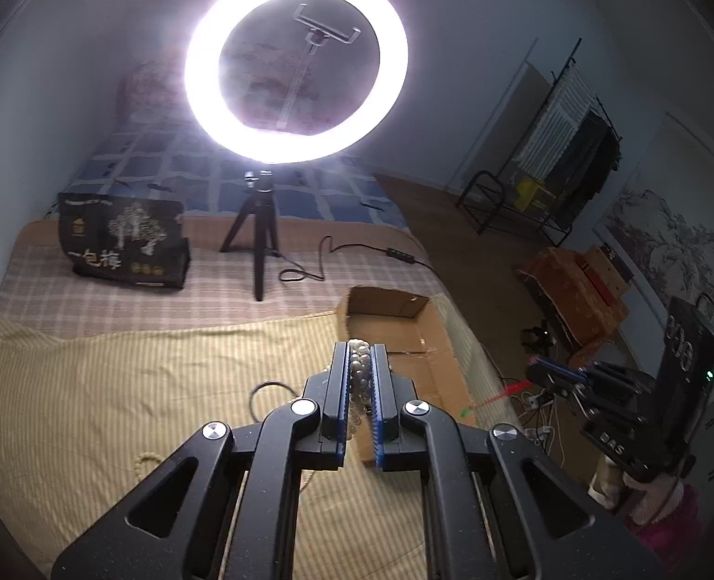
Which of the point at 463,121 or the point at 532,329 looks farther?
the point at 463,121

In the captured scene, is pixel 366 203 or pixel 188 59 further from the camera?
pixel 366 203

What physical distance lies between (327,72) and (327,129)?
0.078m

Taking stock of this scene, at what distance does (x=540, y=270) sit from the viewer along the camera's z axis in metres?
1.518

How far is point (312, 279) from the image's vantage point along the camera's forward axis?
0.523m

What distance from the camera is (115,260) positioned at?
0.315 meters

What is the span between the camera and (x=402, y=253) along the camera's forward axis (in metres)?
0.679

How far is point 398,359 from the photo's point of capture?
1.527 feet

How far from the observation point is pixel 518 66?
1.370 meters

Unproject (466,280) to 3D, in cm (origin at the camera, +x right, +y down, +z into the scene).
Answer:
(56.6, -4.5, 140.7)

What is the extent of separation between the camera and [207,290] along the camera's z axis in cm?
41.9

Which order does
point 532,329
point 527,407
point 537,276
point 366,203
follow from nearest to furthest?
point 366,203
point 527,407
point 532,329
point 537,276

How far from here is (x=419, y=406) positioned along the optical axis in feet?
0.267

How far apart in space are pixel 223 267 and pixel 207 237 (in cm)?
8.3

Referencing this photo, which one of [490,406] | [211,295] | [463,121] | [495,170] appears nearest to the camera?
[211,295]

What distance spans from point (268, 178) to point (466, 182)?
223.3cm

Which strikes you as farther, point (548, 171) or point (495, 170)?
point (495, 170)

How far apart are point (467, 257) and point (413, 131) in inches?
37.02

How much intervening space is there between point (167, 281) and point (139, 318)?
74mm

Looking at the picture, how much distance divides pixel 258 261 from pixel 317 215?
11.97 inches

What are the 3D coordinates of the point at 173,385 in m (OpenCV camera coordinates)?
(-0.235, 0.126, 0.300)

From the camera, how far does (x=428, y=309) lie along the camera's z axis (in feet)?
1.675

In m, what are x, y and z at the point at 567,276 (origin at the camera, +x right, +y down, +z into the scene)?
(1.232, -0.065, 1.353)
